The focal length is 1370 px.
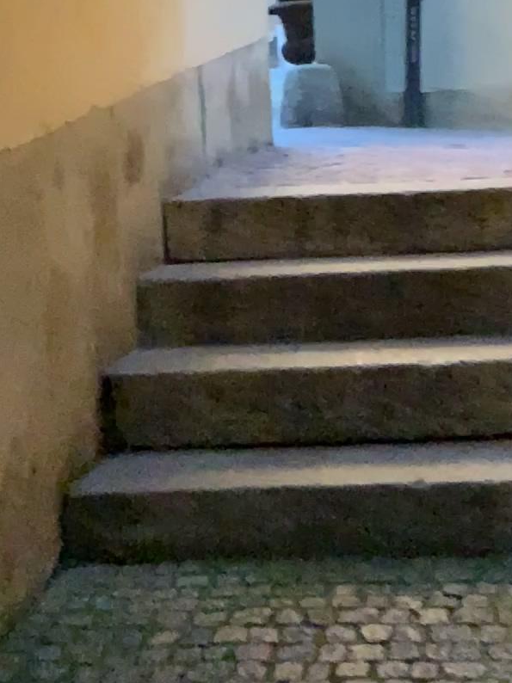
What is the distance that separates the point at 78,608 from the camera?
2.60 m

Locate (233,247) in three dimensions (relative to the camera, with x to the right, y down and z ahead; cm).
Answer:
(-6, -25, 363)

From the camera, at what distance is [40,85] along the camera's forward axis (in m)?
2.66

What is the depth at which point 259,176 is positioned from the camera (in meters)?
4.02

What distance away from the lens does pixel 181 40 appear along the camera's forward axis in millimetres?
3865

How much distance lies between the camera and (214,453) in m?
2.99

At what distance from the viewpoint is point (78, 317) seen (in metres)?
2.91

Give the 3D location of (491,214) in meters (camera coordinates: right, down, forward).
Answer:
(0.63, -0.34, 3.62)

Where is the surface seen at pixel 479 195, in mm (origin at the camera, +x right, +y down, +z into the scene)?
(601, -393, 3663)

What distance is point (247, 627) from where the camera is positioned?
8.11 ft

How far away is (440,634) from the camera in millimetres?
2393

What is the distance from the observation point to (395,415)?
3056 millimetres
